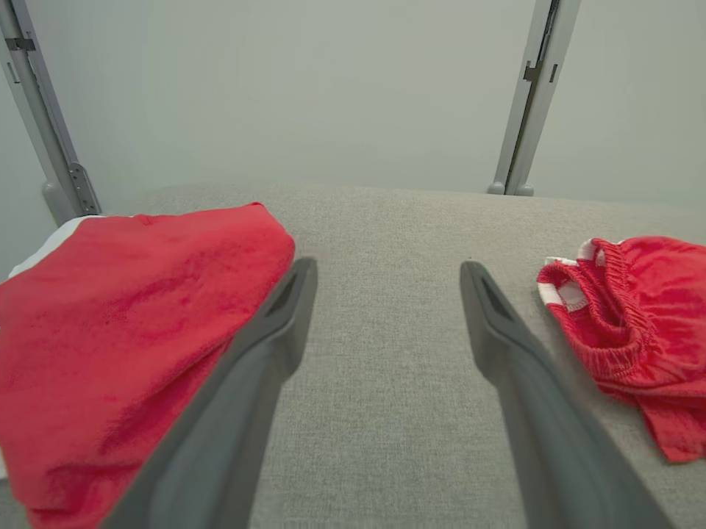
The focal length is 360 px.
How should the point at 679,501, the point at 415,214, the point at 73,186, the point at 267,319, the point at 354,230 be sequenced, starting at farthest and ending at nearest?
1. the point at 73,186
2. the point at 415,214
3. the point at 354,230
4. the point at 679,501
5. the point at 267,319

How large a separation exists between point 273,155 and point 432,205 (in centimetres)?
50.6

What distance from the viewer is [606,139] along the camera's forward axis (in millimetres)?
743

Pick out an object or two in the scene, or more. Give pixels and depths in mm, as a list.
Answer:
- garment [672,322]: 208 mm

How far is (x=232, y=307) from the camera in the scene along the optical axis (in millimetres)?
228

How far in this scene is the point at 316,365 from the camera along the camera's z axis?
229 millimetres

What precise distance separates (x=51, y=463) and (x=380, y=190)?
39.4cm

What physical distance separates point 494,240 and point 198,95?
0.69 meters

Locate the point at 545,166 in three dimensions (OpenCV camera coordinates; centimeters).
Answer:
(44.3, -22.6, 78.9)

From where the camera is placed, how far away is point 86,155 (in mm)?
825

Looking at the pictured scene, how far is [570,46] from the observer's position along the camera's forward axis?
0.65 metres

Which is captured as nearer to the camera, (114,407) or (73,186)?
(114,407)

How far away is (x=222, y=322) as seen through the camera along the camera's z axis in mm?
220

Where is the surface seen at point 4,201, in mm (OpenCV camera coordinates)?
(-596, -108, 625)

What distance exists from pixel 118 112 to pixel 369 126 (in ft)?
1.74

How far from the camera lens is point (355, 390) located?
0.710 feet

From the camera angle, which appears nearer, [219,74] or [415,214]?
[415,214]

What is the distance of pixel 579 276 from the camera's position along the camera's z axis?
0.24m
